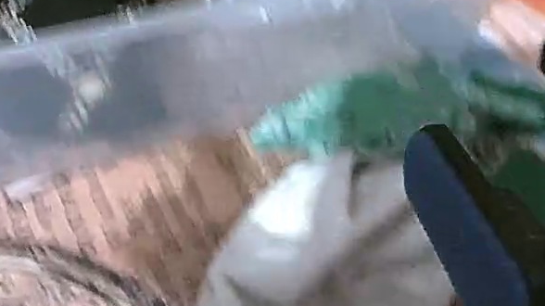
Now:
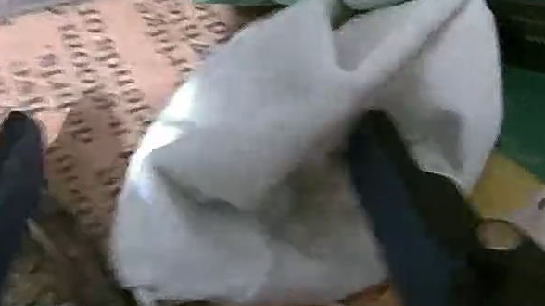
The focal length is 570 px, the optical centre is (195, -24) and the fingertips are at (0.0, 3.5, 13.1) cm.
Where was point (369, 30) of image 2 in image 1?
[373, 174]
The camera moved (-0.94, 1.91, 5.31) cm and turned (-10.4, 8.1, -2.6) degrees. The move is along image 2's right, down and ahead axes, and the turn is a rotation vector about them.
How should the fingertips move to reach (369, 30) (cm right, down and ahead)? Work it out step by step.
Match in image 1: (373, 174)
Lens distortion: too large to triangulate
Depth ≈ 11.2 cm
Right of the camera = (x − centre x) × depth / focal length = (369 − 195) × 11.2 / 570 = 3.4 cm
Down from the camera = (y − centre y) × depth / focal length = (30 − (-24)) × 11.2 / 570 = 1.1 cm
Offset = (right, down, depth) − fingertips = (3.4, 1.1, 11.2) − (0.0, 3.5, 13.1) = (3.4, -2.4, -1.9) cm
Would the fingertips close on that exact spot? no
